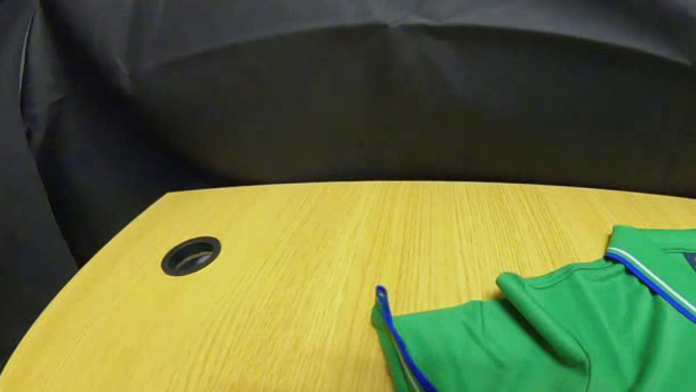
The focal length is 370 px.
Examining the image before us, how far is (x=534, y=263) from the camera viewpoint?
218 millimetres

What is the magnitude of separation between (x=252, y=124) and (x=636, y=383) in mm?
401

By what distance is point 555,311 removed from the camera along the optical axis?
0.171 metres

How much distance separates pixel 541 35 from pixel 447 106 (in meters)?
0.119

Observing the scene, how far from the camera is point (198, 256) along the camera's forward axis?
0.292 m

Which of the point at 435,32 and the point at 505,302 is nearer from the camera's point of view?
the point at 505,302

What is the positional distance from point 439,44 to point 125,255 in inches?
14.55

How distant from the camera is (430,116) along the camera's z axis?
327mm

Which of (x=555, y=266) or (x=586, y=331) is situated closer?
(x=586, y=331)

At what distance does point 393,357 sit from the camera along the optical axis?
166 mm

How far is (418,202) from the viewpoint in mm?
308

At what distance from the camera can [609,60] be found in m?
0.254

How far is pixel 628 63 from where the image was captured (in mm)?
248

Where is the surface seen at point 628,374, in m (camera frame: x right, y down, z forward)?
(0.145, 0.101, 0.123)

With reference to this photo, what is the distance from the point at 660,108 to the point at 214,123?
1.515ft

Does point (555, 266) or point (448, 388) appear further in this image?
point (555, 266)

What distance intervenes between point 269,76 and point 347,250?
0.216 m

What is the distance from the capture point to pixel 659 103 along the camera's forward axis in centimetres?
25.3

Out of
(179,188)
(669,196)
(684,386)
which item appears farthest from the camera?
(179,188)

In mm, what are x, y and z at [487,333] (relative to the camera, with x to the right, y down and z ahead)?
(74, 84, 171)

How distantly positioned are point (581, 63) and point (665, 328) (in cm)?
26.8

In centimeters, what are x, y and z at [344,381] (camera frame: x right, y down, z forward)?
(-0.6, 10.5, 16.1)

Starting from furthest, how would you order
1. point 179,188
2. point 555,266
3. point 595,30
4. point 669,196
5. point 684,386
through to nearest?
point 179,188 > point 669,196 > point 595,30 > point 555,266 > point 684,386
